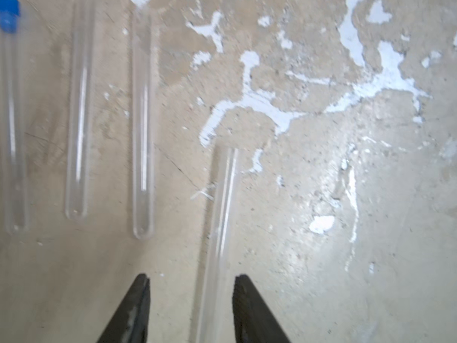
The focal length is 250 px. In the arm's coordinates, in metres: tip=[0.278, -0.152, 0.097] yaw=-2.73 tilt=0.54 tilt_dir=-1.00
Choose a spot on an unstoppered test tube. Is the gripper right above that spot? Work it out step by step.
Unstoppered test tube: pixel (216, 237)
Spot straight below the gripper: (203, 230)
Error right in the picture ≈ 0.009 m
Error up in the picture ≈ -0.004 m
Picture right, in the arm's axes = (cos(yaw), sin(yaw)) = (cos(-2.73), sin(-2.73)) = (-0.916, -0.400)
Picture up, in the arm's axes = (-sin(yaw), cos(yaw)) = (0.400, -0.916)
Move = error right · picture right + error up · picture up = 0.009 · (-0.916, -0.400) + (-0.004) · (0.400, -0.916) = (-0.010, 0.000) m
Goal = tip + move = (0.278, -0.152) + (-0.010, 0.000) = (0.268, -0.152) m
Length of the move = √((-0.010)² + 0.000²) = 0.010 m
Lined up (within 0.02 m)? 0.010 < 0.02, so yes
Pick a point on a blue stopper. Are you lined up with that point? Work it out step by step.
Blue stopper: pixel (5, 11)
Spot straight below the gripper: (203, 230)
Error right in the picture ≈ -0.139 m
Error up in the picture ≈ 0.147 m
Picture right, in the arm's axes = (cos(yaw), sin(yaw)) = (cos(-2.73), sin(-2.73)) = (-0.916, -0.400)
Picture up, in the arm's axes = (-sin(yaw), cos(yaw)) = (0.400, -0.916)
Move = error right · picture right + error up · picture up = -0.139 · (-0.916, -0.400) + 0.147 · (0.400, -0.916) = (0.186, -0.079) m
Goal = tip + move = (0.278, -0.152) + (0.186, -0.079) = (0.464, -0.231) m
Length of the move = √(0.186² + (-0.079)²) = 0.202 m
Lined up (within 0.02 m)? 0.202 ≥ 0.02, so no
